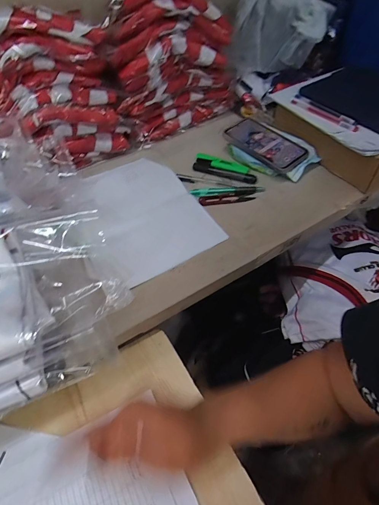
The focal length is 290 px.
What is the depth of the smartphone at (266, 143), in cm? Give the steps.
Edge pixels: (235, 124), (298, 164)
Physical span across the view ~ 15.1 cm
Span in the image = sqrt((298 - 235)**2 + (164 - 124)**2) = 75 px
Depth = focal length * physical span / span in the image = 290 * 15.1 / 75 = 58.4 cm
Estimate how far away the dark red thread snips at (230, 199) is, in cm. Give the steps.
Edge pixels: (198, 202), (255, 196)
Physical span across the view ~ 10.5 cm
Span in the image = sqrt((255 - 198)**2 + (202 - 196)**2) = 57 px
Depth = focal length * physical span / span in the image = 290 * 10.5 / 57 = 53.4 cm
